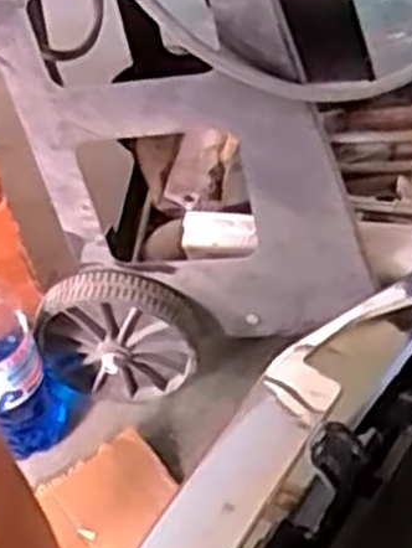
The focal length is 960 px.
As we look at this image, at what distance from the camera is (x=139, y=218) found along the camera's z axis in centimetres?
124.8

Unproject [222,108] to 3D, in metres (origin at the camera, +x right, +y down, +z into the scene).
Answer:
(0.014, -0.148, 0.860)

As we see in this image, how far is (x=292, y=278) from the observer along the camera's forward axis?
101.7 centimetres

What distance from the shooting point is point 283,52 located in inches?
32.06

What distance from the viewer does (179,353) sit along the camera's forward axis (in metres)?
1.080

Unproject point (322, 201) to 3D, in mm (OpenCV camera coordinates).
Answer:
(111, -71, 945)

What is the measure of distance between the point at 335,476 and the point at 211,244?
2.444ft

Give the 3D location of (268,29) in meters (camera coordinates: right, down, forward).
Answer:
(0.050, -0.201, 0.795)

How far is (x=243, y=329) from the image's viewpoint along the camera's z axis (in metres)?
1.085

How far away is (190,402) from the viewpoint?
112.8cm

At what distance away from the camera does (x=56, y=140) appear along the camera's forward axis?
0.909 m

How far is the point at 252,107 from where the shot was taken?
0.851 meters

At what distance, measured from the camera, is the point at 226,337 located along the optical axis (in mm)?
1134

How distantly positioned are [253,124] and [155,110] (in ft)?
0.298
